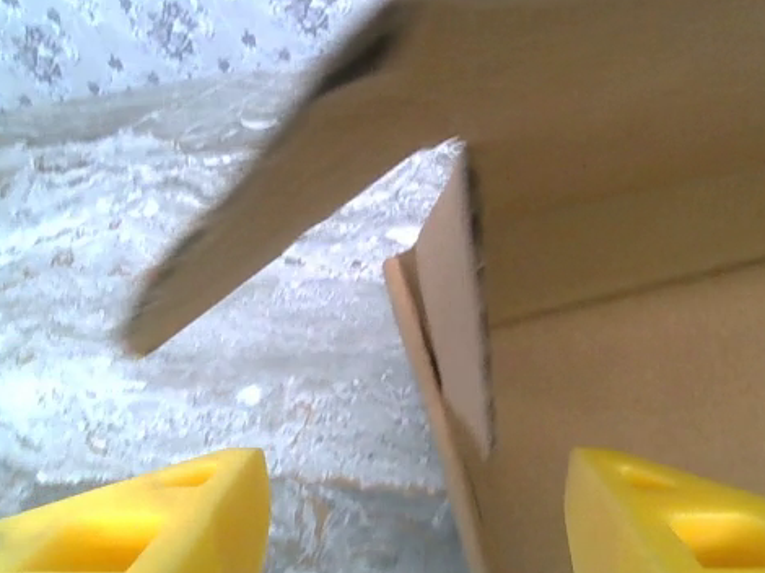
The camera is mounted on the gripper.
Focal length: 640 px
sideways move needed to align with the cardboard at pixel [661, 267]?
Answer: 0.099 metres right
Teleop check — nudging the hand 0.2 metres forward, would it still be short of the cardboard? Return a boolean.
Answer: False
